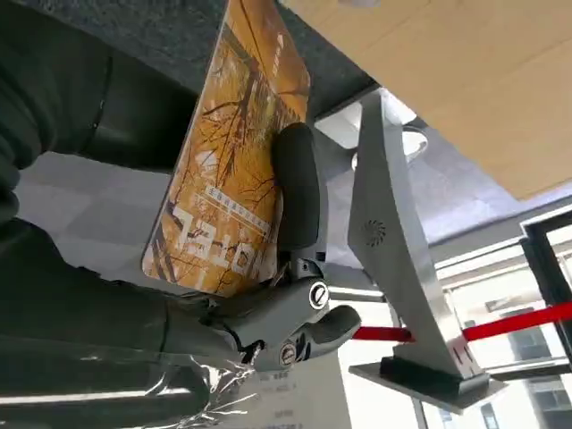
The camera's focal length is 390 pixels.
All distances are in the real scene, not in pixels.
Work out how far the spot at pixel (450, 197) is from the spot at pixel (361, 289).
=> 1.65 m
Depth estimate for the spot at pixel (450, 197), please.
=> 2.63 m
Please tell me the depth of the spot at pixel (475, 288) as seen from the camera.
=> 3.76 m
Which would the camera see as farther away: the spot at pixel (391, 280) or the spot at pixel (467, 259)?
=> the spot at pixel (467, 259)
Which of the spot at pixel (333, 27) and the spot at pixel (361, 289) is at the greater distance from the camera?
=> the spot at pixel (361, 289)
Report the depth value at the spot at pixel (571, 379).
=> 3.06 m
